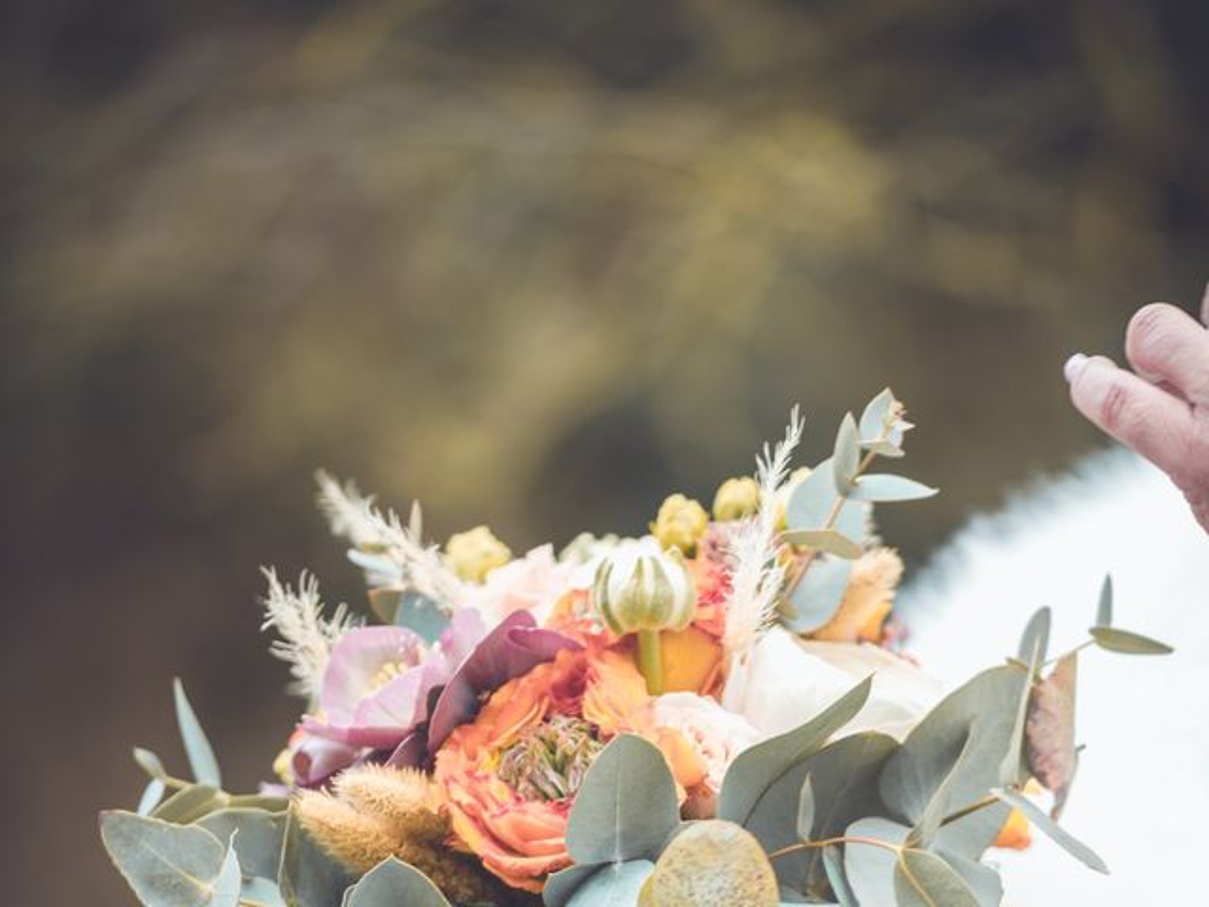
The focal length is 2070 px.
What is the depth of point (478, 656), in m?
0.54
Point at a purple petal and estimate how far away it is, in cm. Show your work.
Location: (493, 671)
Endpoints: (429, 728), (550, 630)
Size in pixels = √((550 − 429)² + (728 − 630)²) = 156 px
Actual size ≈ 4.1 cm
Depth = focal length × actual size ÷ size in pixels = 2070 × 4.1 ÷ 156 = 54.4 cm
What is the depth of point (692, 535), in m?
0.63
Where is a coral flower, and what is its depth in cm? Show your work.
Location: (544, 758)
Endpoints: (458, 845), (635, 669)
Size in pixels = √((635 − 458)² + (845 − 669)²) = 250 px
Actual size ≈ 6.3 cm
Depth = focal length × actual size ÷ size in pixels = 2070 × 6.3 ÷ 250 = 52.2 cm
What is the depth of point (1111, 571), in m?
0.69
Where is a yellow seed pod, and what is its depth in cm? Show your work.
Location: (645, 590)
Endpoints: (592, 586), (696, 594)
Size in pixels = √((696 − 592)² + (594 − 586)²) = 104 px
Actual size ≈ 2.7 cm
Depth = focal length × actual size ÷ size in pixels = 2070 × 2.7 ÷ 104 = 53.7 cm
